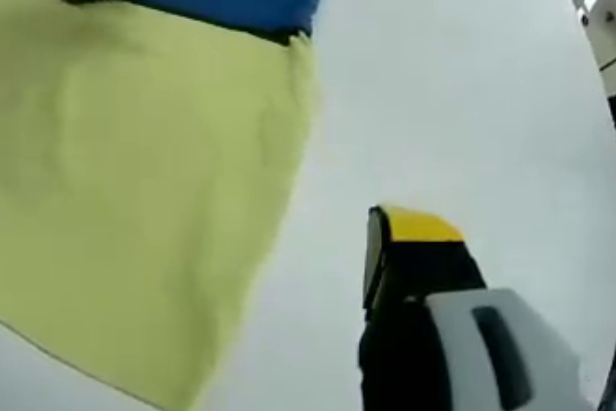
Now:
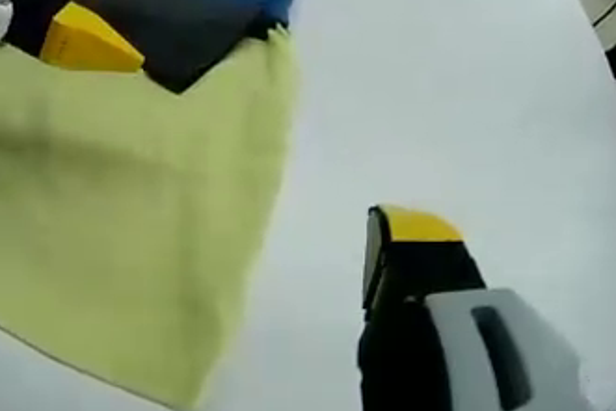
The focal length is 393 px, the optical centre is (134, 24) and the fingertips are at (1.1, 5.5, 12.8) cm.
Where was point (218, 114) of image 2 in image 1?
[235, 116]
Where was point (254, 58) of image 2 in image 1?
[274, 64]
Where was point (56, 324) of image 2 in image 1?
[57, 321]
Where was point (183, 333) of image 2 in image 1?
[183, 335]
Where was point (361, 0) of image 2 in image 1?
[383, 15]
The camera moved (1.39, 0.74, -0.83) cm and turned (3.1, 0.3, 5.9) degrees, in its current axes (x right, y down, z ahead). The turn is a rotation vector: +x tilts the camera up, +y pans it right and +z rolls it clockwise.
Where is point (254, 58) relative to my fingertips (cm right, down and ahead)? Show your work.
In image 1: (274, 64)
Lens distortion: too large to triangulate
Depth by eye ≈ 25.3 cm
Right of the camera ≈ 8.0 cm
Down from the camera ≈ 2.3 cm
Offset = (right, down, depth) - fingertips = (8.0, 2.3, 25.3) - (1.1, 5.5, 12.8) = (6.9, -3.2, 12.5) cm
Between the fingers? no
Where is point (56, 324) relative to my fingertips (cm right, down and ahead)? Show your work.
In image 1: (57, 321)
Lens distortion: large, but it has little effect on this depth
Corrected for the turn = (57, 321) rotated by (-3.1, -0.3, -5.9) degrees = (85, 363)
Shift in y = 363 - 324 = 39 px
Pixels from centre = 363 - 24 = 339 px
Depth = (focal length × move down - pixels from centre × move ahead) / shift = (393 × 0.74 - 339 × (-0.83)) / 39 = (290.82 - (-281.37)) / 39 = 572.19 / 39 = 14.7 cm
Right of the camera ≈ -3.8 cm
Down from the camera ≈ 14.6 cm
Offset = (right, down, depth) - fingertips = (-3.8, 14.6, 14.7) - (1.1, 5.5, 12.8) = (-4.9, 9.1, 1.9) cm
Between the fingers? no
